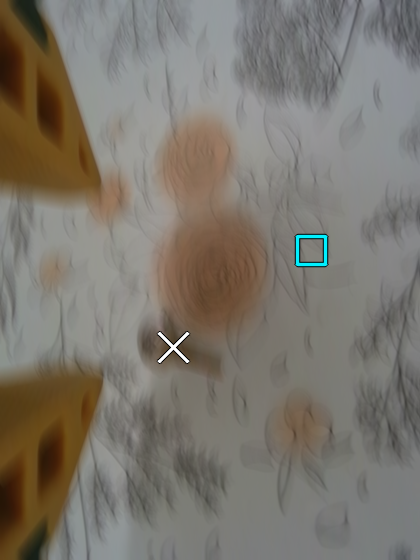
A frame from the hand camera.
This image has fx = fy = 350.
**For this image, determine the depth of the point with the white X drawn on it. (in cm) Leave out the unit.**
10.9

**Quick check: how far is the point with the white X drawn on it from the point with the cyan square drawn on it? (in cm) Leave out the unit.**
5.2

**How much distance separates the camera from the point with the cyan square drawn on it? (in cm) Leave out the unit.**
9.8

